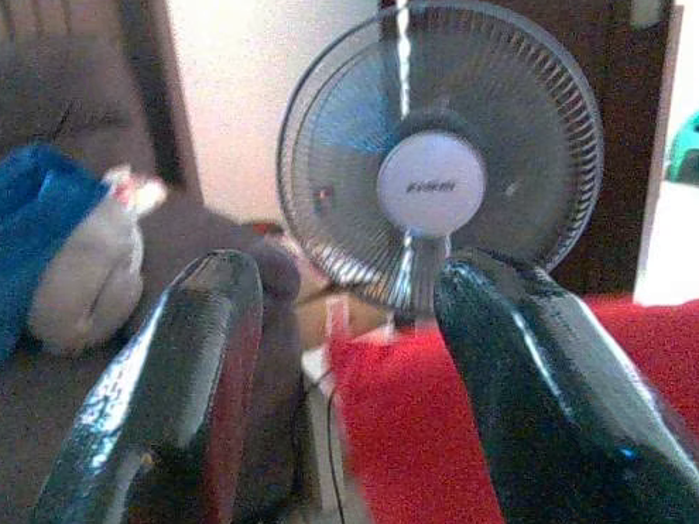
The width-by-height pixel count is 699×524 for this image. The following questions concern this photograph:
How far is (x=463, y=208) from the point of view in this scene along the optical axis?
0.576m

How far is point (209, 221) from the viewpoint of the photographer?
1.040 metres

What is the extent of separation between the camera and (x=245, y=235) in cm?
96.6

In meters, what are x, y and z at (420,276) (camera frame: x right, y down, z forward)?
(0.081, 0.016, 0.665)

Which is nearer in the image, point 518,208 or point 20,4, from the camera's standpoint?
point 518,208

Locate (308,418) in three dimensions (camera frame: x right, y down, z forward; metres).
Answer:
(-0.074, 0.279, 1.020)

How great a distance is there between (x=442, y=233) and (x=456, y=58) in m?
0.187

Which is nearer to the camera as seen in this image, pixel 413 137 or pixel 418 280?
pixel 413 137

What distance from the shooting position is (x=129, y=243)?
0.906 meters

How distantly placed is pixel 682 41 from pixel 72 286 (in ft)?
4.022

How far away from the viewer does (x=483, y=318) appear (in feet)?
0.280

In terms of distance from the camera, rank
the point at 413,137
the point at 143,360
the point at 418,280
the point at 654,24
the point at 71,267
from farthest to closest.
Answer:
the point at 654,24
the point at 71,267
the point at 418,280
the point at 413,137
the point at 143,360

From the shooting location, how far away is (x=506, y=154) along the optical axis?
2.031 ft

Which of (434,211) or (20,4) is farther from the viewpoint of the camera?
(20,4)

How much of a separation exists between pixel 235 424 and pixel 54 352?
36.91 inches

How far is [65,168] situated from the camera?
0.919m

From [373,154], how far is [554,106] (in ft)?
0.645

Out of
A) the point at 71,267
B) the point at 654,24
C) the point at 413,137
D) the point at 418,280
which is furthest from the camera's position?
the point at 654,24

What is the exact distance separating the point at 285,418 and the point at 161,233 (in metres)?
0.399

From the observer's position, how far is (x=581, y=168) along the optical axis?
618 millimetres

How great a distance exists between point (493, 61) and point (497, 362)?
1.906 feet

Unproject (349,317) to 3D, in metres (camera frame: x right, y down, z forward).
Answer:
(-0.002, 0.107, 1.118)

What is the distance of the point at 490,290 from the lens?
0.085 m
